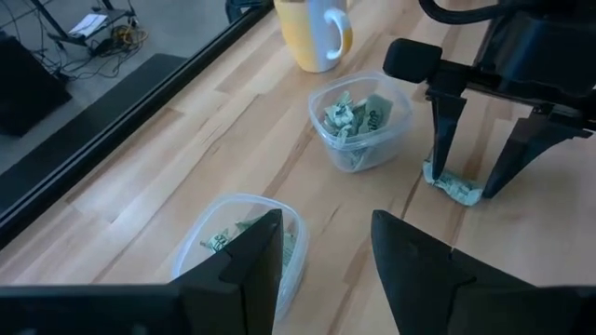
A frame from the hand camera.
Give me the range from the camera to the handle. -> 330 millimeters
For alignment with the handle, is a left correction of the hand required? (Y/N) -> N
